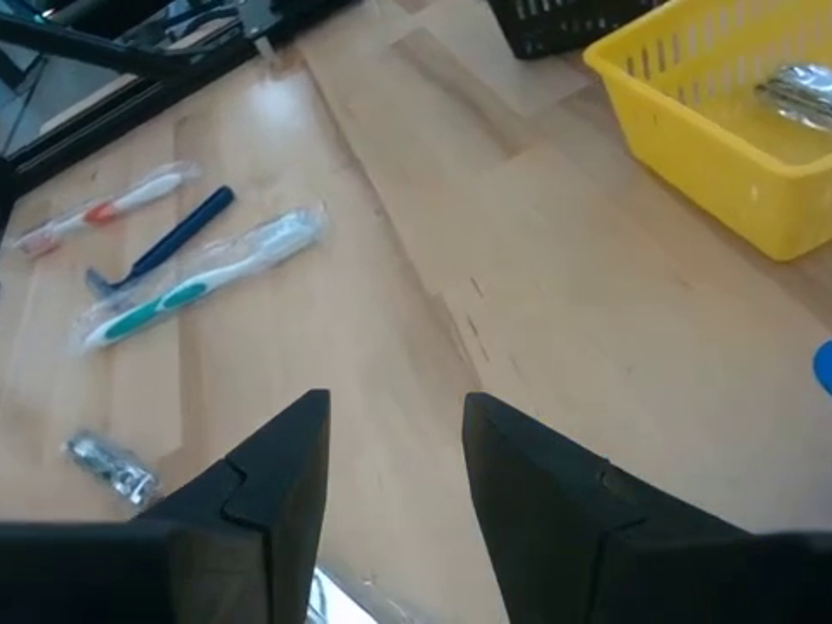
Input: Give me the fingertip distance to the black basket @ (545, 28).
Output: 11.9 in, roughly.
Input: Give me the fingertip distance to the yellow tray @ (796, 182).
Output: 5.7 in, roughly.
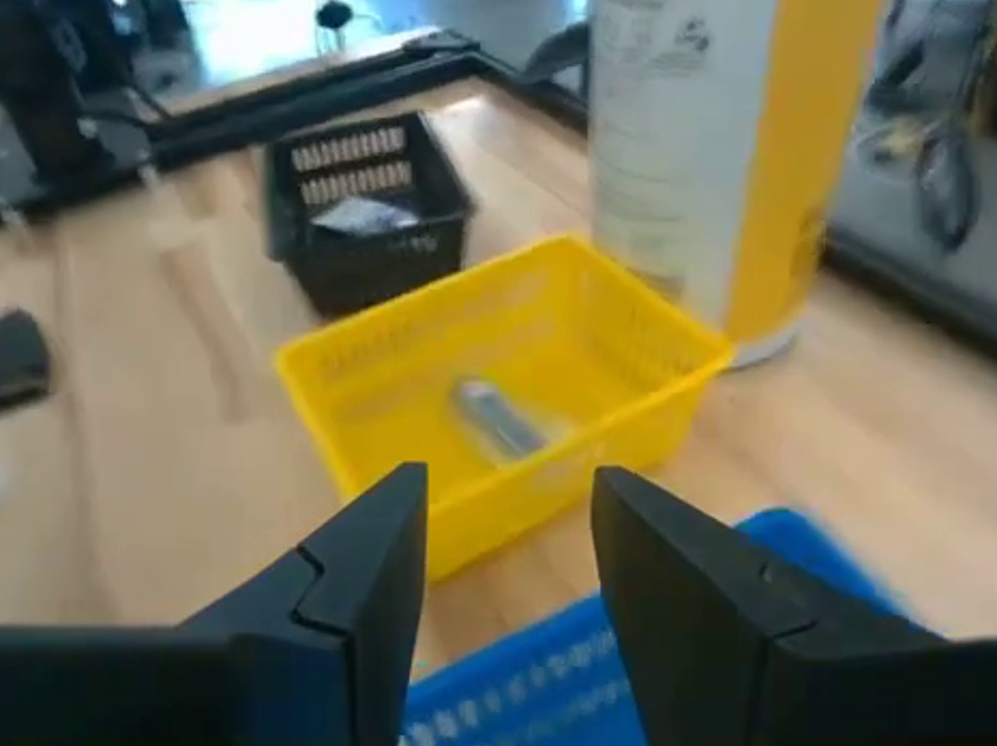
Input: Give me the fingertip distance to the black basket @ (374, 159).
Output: 16.4 in, roughly.
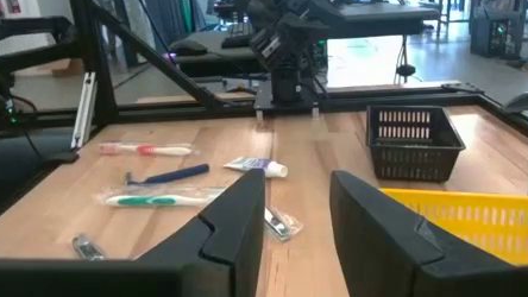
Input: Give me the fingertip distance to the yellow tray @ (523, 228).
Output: 12.6 in, roughly.
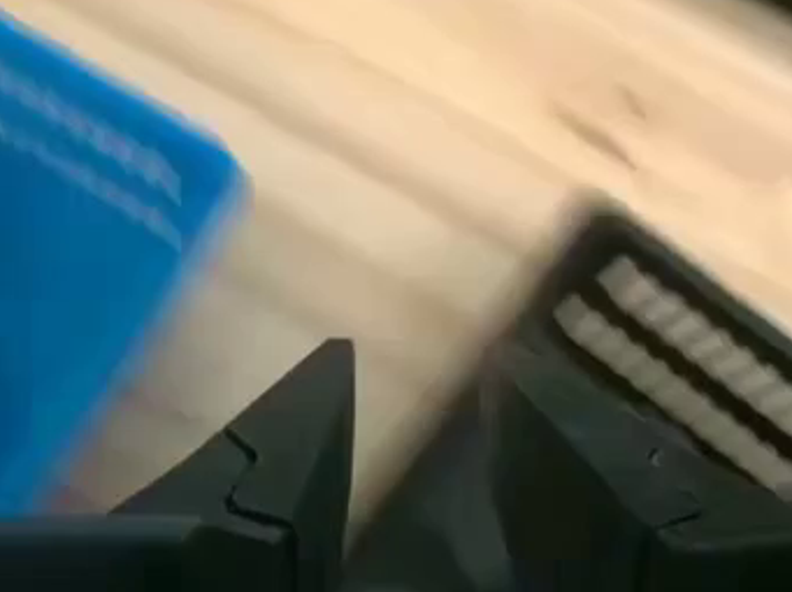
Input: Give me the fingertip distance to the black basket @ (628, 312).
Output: 3.6 in, roughly.
